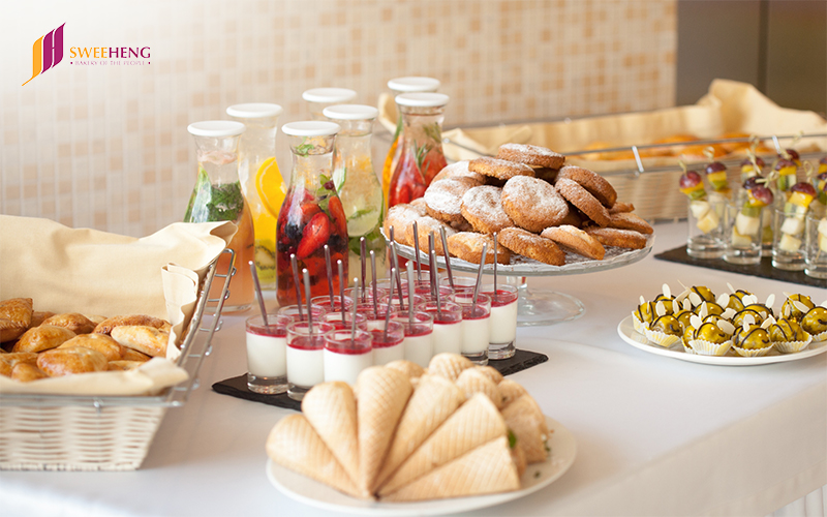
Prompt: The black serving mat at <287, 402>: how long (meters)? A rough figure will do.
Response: 0.4

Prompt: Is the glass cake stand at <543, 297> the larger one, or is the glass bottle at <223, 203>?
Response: glass cake stand

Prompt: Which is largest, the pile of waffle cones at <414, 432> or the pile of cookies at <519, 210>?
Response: pile of cookies

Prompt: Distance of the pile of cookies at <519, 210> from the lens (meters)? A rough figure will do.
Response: 1.7

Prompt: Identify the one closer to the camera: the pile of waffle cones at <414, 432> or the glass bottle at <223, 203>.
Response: pile of waffle cones

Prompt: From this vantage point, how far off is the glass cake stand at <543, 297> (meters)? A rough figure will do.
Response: 1.8

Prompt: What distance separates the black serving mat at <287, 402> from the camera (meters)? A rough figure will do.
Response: 1.4

